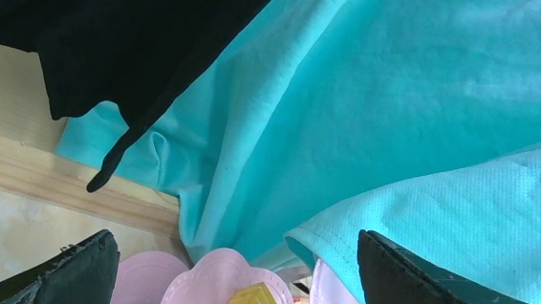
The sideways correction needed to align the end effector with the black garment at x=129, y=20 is 7 cm to the left.
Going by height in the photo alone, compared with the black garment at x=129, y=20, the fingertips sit lower.
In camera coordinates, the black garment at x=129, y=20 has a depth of 26 cm.
